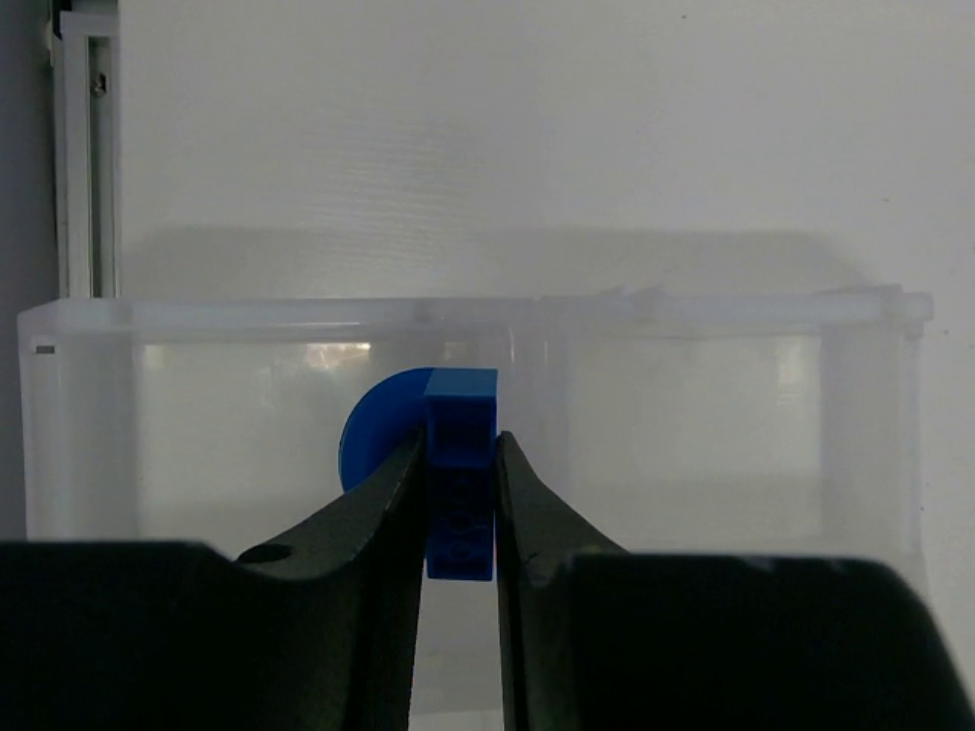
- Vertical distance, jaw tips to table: 113 millimetres
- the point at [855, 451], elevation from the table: 0 millimetres
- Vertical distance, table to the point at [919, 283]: 0 millimetres
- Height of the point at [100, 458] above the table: 22 millimetres
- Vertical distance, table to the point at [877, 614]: 230 millimetres
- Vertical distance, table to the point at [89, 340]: 29 millimetres
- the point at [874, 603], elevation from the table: 230 millimetres
